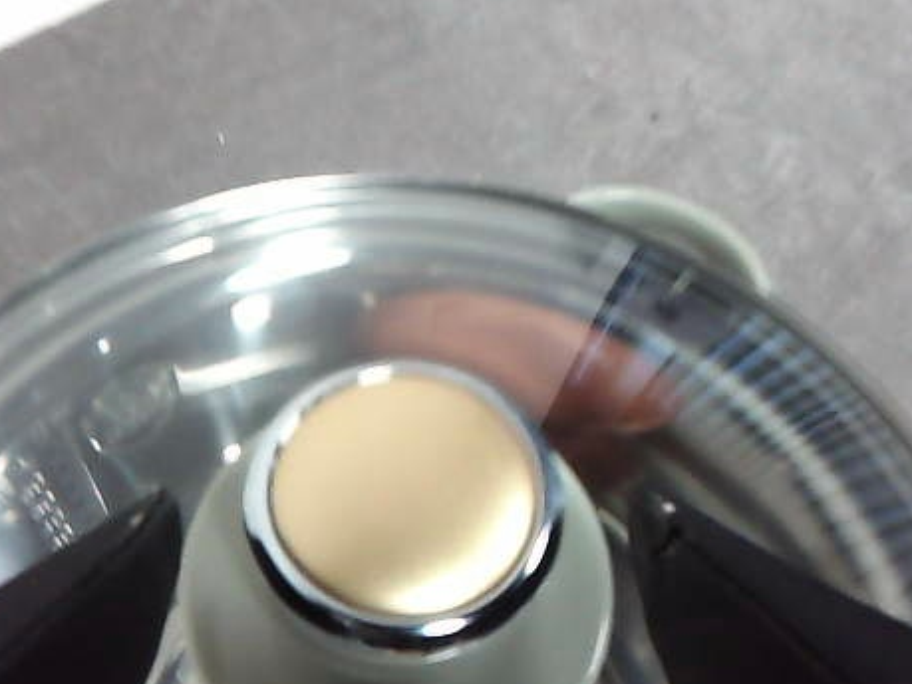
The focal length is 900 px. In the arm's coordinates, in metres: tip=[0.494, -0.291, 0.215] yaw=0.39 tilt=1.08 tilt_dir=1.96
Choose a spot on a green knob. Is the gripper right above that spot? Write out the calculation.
Green knob: at (400, 581)
Where the gripper would land: (403, 515)
Offset right in the picture ≈ -0.001 m
Offset up in the picture ≈ -0.010 m
Picture right, in the arm's axes = (cos(yaw), sin(yaw)) = (cos(0.39), sin(0.39)) = (0.925, 0.380)
Picture up, in the arm's axes = (-sin(yaw), cos(yaw)) = (-0.380, 0.925)
Move = offset right × picture right + offset up × picture up = -0.001 × (0.925, 0.380) + (-0.010) × (-0.380, 0.925) = (0.003, -0.010) m
Target = tip + move = (0.494, -0.291) + (0.003, -0.010) = (0.497, -0.301) m
Distance to move = √(0.003² + (-0.010)²) = 0.010 m
Lined up (within 0.02 m)? 0.010 < 0.02, so yes
